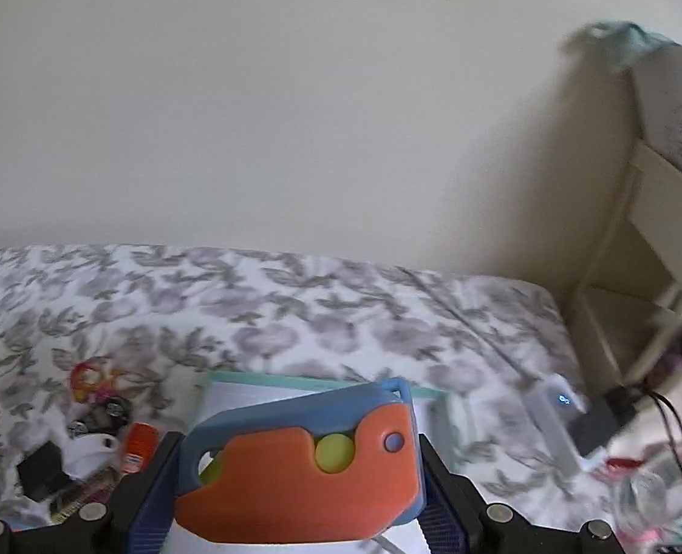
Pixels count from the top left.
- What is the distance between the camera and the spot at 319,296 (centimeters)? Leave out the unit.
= 47.0
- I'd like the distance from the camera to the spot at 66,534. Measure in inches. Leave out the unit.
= 1.8
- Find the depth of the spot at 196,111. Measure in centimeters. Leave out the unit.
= 43.4
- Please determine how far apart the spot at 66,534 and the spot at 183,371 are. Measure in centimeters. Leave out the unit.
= 33.8
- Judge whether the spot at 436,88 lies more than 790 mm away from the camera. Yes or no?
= No
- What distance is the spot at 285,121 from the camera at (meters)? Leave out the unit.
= 0.443
